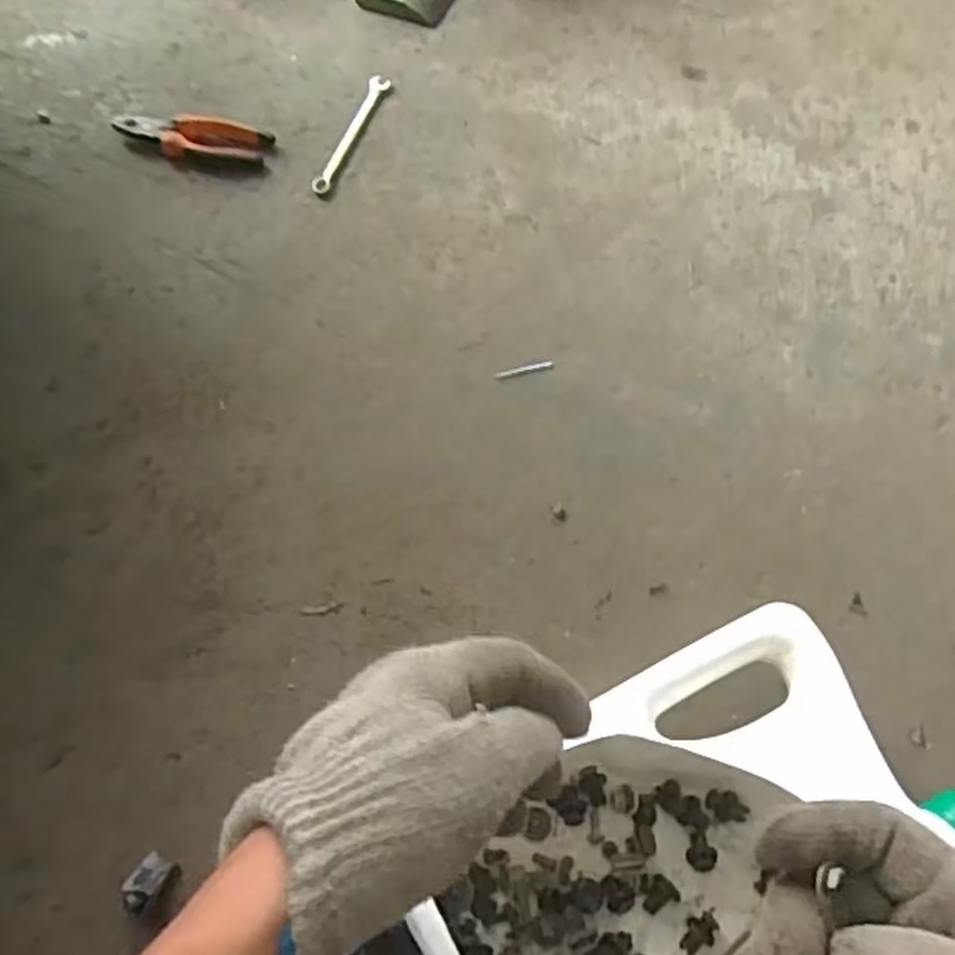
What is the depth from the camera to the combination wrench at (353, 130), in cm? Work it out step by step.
Edges: (385, 78), (315, 195)
True size across the line of sight ≈ 13.1 cm
Size in the image = √((385 − 315)² + (195 − 78)²) = 136 px
Focal length ≈ 860 px
Distance = focal length × true size / size in the image = 860 × 13.1 / 136 = 82.8 cm
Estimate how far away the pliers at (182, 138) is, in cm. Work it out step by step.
Edges: (112, 128), (275, 145)
True size across the line of sight ≈ 15.8 cm
Size in the image = √((275 − 112)² + (145 − 128)²) = 164 px
Distance = focal length × true size / size in the image = 860 × 15.8 / 164 = 82.9 cm
